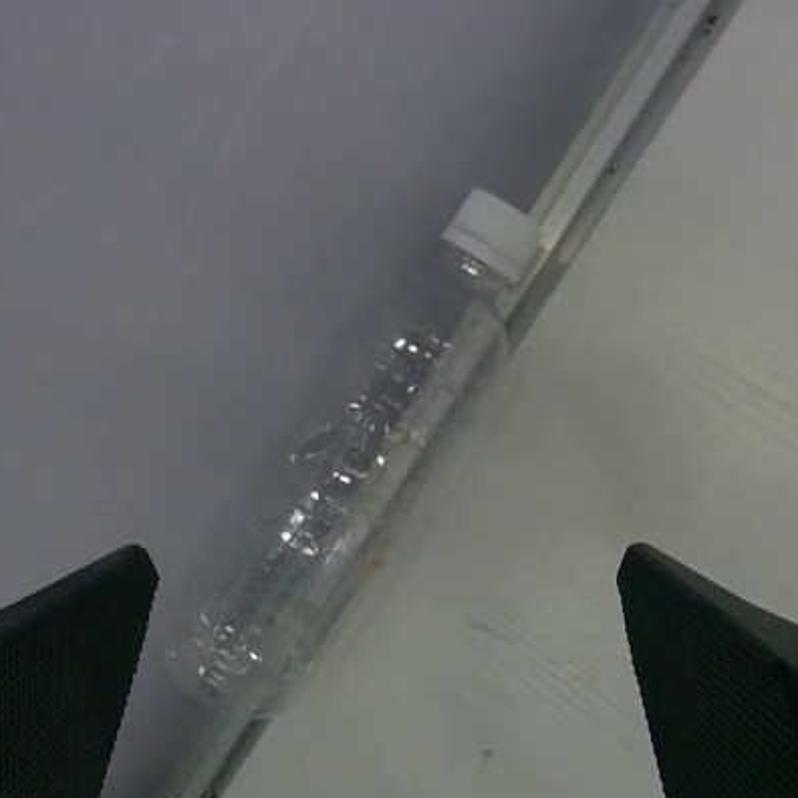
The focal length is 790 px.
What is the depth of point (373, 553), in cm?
32.2
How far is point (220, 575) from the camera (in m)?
0.316
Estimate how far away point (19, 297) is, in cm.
17.9
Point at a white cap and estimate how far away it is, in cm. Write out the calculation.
Position in the image: (490, 230)
Endpoints: (460, 211), (532, 259)
Apparent size = sqrt((532 - 460)^2 + (259 - 211)^2) = 87 px
Real size ≈ 2.9 cm
Depth = focal length * real size / apparent size = 790 * 2.9 / 87 = 26.3 cm
